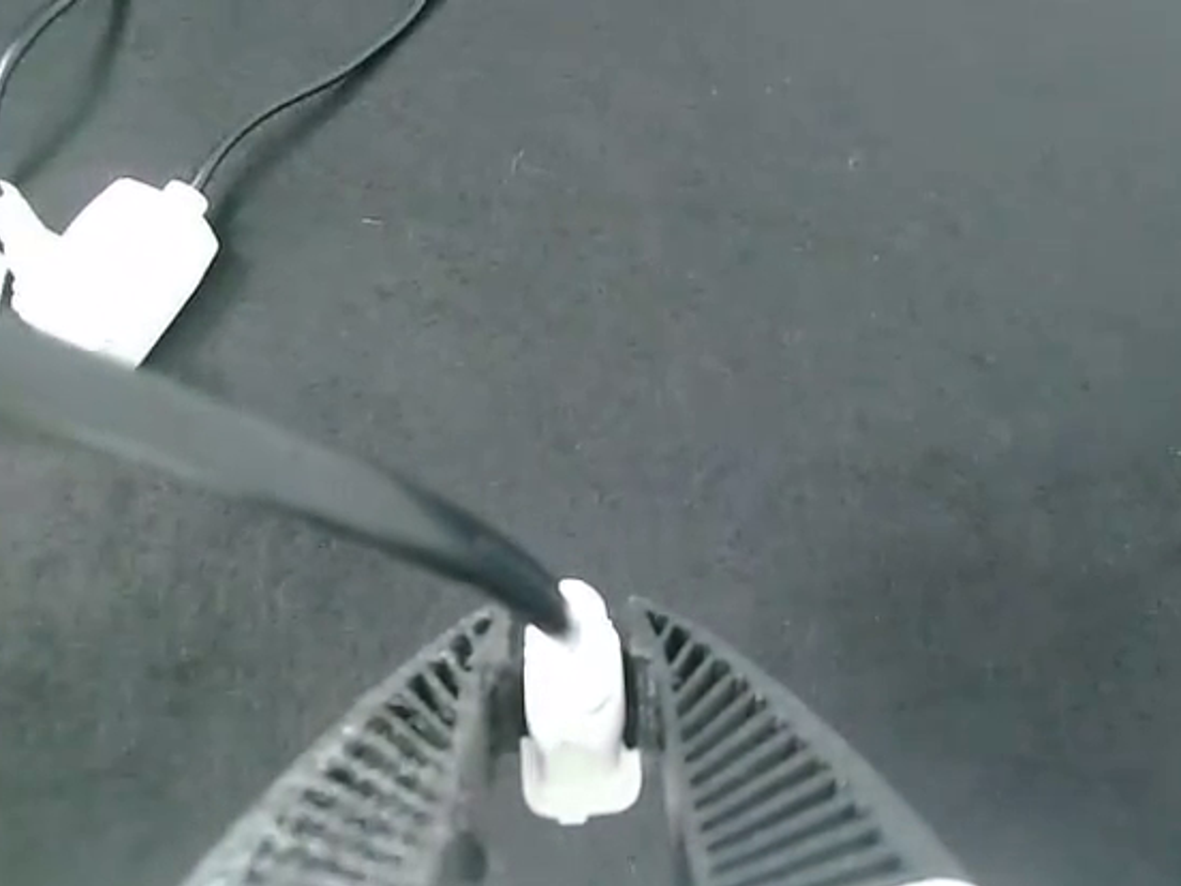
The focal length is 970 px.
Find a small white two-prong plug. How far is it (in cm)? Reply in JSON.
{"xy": [574, 718], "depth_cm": 11.7}
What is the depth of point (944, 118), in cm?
29.7
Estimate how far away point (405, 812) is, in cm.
9.1
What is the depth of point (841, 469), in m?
0.253
